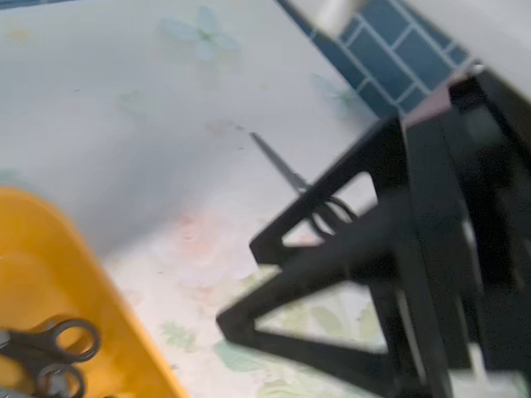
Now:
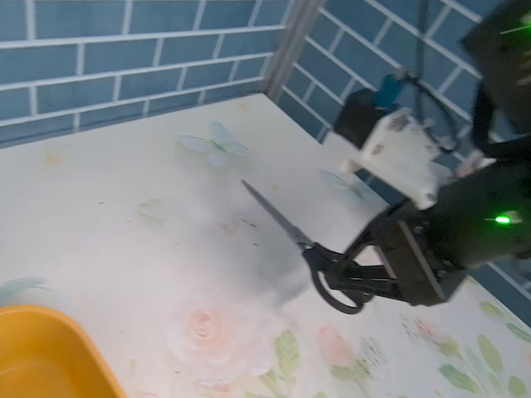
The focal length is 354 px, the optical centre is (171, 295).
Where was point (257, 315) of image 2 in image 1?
[241, 221]
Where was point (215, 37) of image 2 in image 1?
out of view
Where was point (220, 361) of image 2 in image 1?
[203, 264]
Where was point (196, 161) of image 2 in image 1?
[182, 52]
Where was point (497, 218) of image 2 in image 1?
moved
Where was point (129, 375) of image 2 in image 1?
[113, 273]
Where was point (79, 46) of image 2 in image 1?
out of view
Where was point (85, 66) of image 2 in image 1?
out of view
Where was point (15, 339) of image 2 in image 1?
out of view
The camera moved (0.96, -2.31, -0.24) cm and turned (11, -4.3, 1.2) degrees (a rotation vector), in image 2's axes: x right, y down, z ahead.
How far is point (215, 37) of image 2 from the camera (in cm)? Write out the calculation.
Same point in image 1: out of view, so can't triangulate
Depth: about 55.3 cm
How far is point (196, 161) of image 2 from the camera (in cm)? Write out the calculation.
Same point in image 1: (182, 52)
Lens distortion: small, but non-square pixels can throw off triangulation
Depth: about 50.0 cm
